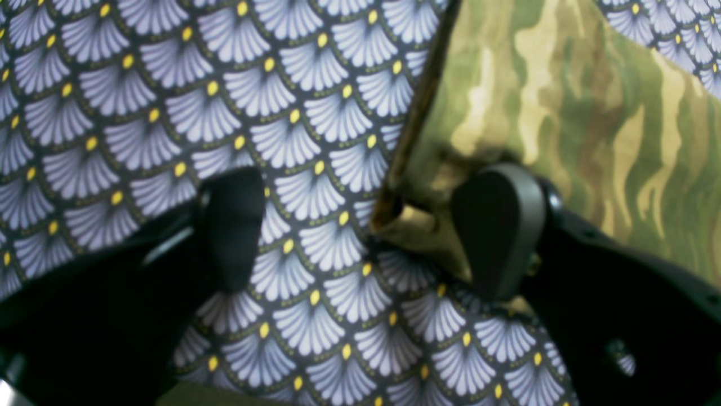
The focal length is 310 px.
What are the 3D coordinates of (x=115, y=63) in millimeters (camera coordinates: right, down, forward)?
(-111, -63, 134)

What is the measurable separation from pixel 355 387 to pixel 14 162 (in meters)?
0.179

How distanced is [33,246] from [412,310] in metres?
0.168

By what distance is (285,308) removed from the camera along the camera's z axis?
140mm

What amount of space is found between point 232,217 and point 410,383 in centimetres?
11.6

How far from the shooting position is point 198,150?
137 millimetres

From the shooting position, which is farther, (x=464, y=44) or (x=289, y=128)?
(x=289, y=128)

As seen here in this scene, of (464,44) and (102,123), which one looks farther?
(102,123)

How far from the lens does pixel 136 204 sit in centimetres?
13.3

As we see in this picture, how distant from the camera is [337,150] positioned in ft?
0.480

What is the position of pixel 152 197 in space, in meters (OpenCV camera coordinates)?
(-0.094, -0.004, 0.134)

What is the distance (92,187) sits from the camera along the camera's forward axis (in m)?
0.131

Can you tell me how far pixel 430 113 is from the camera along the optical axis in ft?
0.350

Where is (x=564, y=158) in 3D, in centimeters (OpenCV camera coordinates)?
(7.9, -1.9, 12.3)

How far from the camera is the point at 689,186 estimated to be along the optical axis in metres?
0.153

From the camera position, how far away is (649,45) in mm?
170

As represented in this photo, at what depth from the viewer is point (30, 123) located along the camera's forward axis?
129 mm

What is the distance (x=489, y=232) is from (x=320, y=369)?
0.106 m

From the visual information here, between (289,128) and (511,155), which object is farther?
(289,128)

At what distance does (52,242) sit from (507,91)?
195mm

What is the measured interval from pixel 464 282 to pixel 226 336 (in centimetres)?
11.4
